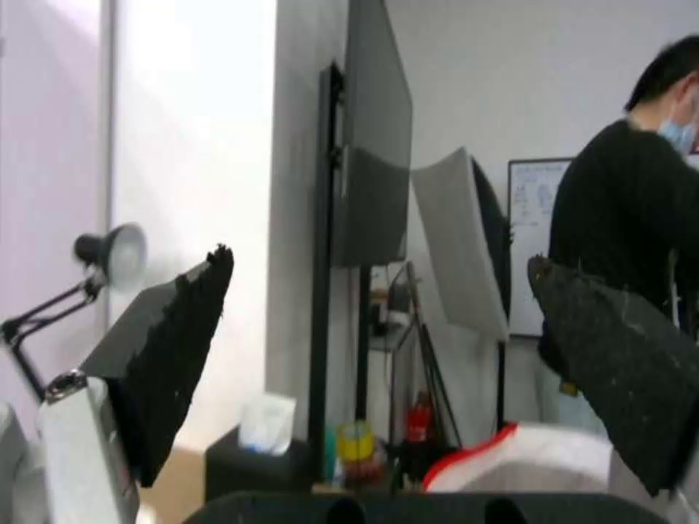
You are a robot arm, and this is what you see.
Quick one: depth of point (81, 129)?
103.7cm.
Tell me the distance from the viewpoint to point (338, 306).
127.0cm.
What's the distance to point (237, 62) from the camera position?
91.8cm.
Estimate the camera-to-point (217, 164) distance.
93.7cm.
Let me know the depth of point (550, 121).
271.3cm.
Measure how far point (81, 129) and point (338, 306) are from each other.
89.5cm.
